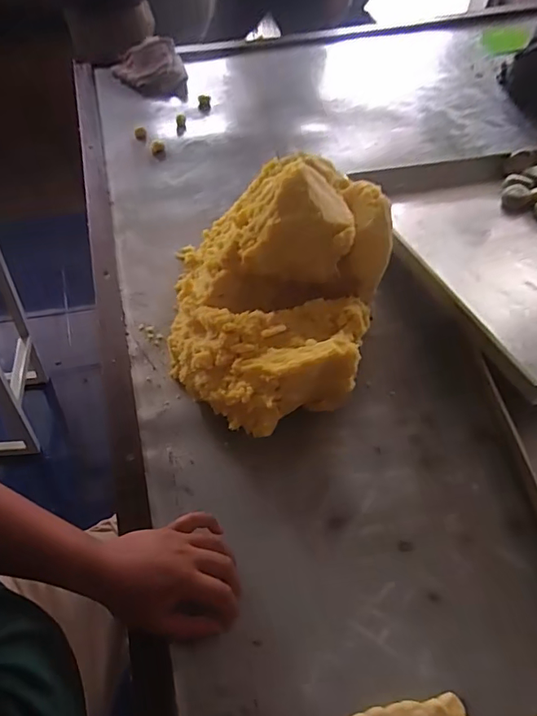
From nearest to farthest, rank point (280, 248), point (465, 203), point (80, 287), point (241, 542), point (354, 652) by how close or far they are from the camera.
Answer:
1. point (354, 652)
2. point (241, 542)
3. point (280, 248)
4. point (465, 203)
5. point (80, 287)

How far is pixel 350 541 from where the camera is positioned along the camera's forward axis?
51.4cm

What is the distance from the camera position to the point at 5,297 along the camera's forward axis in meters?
1.458

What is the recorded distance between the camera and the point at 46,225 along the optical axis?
79.58 inches

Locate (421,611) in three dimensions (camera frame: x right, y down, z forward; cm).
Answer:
(14.8, 25.2, 47.5)

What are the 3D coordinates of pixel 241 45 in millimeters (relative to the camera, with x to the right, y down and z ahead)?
(-90, -710, 1368)

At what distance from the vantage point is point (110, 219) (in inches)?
33.48

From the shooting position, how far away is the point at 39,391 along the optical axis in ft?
4.756

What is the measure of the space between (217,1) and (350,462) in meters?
2.032

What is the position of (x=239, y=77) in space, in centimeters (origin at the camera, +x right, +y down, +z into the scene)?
(-8.8, -59.7, 127.0)

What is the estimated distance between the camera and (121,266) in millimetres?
804

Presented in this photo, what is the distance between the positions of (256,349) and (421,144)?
2.233ft

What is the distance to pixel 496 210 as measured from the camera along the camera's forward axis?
919 mm

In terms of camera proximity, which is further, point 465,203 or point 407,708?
point 465,203

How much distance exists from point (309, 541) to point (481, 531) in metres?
0.185

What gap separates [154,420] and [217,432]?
0.265ft

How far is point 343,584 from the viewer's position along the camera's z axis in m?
0.484

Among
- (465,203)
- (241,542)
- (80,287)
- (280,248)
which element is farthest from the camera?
(80,287)

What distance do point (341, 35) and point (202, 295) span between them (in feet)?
3.227

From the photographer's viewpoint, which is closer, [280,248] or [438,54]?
[280,248]

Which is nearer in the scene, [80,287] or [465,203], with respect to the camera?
[465,203]

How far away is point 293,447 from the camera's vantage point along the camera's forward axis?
58.2 cm

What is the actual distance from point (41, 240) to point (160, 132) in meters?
1.200
